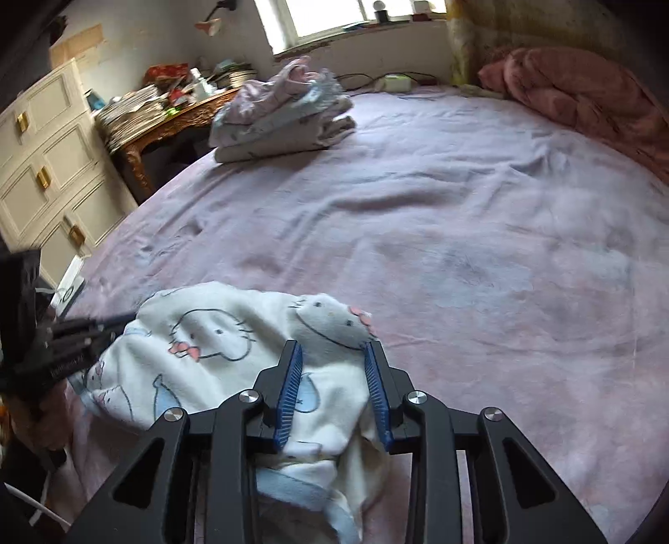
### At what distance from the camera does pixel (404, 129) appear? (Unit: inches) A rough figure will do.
Its depth is about 16 inches.

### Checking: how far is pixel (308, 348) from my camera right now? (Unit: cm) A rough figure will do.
I'd estimate 12 centimeters.

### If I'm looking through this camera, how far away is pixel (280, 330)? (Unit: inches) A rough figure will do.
Its depth is about 5 inches.

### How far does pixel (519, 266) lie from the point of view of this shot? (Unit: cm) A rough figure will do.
Somewhere near 15 centimeters.

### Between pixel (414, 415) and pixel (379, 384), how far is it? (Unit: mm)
~19 millimeters

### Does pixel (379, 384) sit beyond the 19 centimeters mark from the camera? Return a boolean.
False

